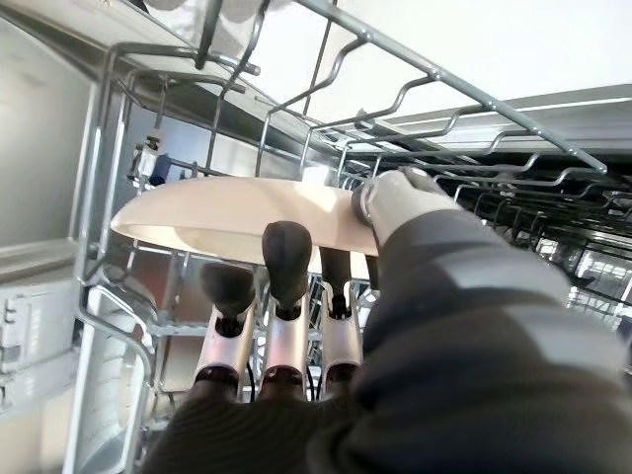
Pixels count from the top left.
How far away does the plate at [227, 213] sit from the point where this was shot?
A) 26.1cm B) 12.1cm C) 56.2cm D) 5.6cm
B)
What's the camera depth reading for the surface at [222, 323]?
A) 19.8cm B) 36.3cm C) 66.6cm D) 10.8cm
D)
What's the spatial distance between the plate at [227, 213] and the surface at [222, 323]?
A) 12.7cm B) 7.3cm C) 4.3cm
C)
